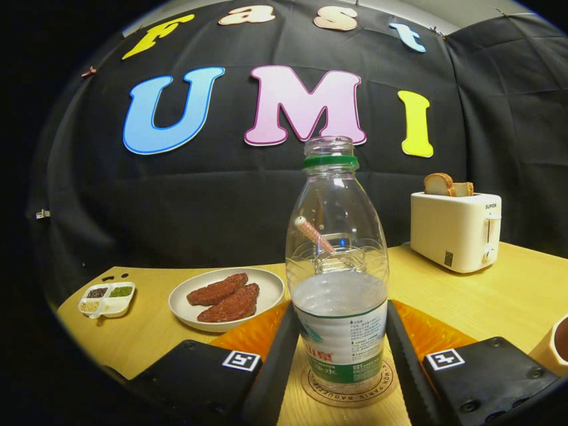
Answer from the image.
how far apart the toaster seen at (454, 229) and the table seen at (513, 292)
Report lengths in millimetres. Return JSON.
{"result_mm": 176}
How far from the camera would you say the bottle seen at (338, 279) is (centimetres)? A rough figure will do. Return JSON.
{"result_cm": 10}
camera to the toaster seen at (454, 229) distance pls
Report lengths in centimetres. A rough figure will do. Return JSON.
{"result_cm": 29}
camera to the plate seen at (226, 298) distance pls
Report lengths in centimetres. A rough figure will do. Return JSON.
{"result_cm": 30}
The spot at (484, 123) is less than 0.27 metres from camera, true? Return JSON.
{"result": false}
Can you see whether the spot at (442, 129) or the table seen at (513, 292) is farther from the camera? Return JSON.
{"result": "spot at (442, 129)"}
